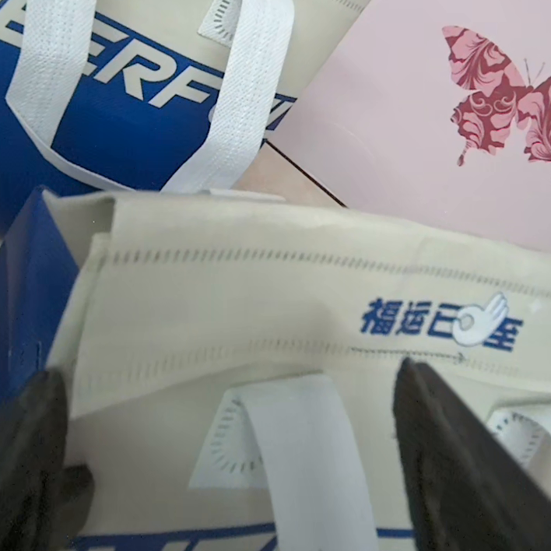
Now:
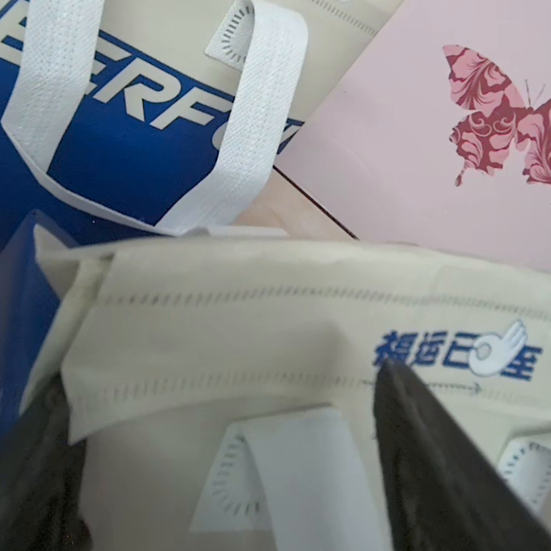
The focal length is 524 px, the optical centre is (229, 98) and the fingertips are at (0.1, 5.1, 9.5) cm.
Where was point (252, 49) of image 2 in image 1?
[240, 26]
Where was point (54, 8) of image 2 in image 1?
out of view
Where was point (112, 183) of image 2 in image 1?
[113, 157]
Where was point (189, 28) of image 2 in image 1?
[182, 9]
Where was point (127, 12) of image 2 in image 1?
out of view
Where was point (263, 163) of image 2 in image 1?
[253, 135]
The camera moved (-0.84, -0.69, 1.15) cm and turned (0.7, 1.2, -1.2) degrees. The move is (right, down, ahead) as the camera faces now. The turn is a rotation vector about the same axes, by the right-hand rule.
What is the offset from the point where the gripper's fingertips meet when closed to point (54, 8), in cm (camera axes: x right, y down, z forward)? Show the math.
Match in image 1: out of view, so can't triangulate
Depth by eye ~ 18.7 cm
Right of the camera ~ -6.2 cm
Down from the camera ~ -3.0 cm
Offset = (right, down, depth) - fingertips = (-6.2, -3.0, 18.7) - (0.1, 5.1, 9.5) = (-6.3, -8.1, 9.2) cm
Would the fingertips close on that exact spot? no
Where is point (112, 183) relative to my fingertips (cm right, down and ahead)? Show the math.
Match in image 1: (113, 157)
Lens distortion: small, but non-square pixels can throw off triangulation
Depth by eye ~ 27.1 cm
Right of the camera ~ -6.1 cm
Down from the camera ~ 4.1 cm
Offset = (right, down, depth) - fingertips = (-6.1, 4.1, 27.1) - (0.1, 5.1, 9.5) = (-6.2, -1.0, 17.6) cm
Would the fingertips close on that exact spot? no
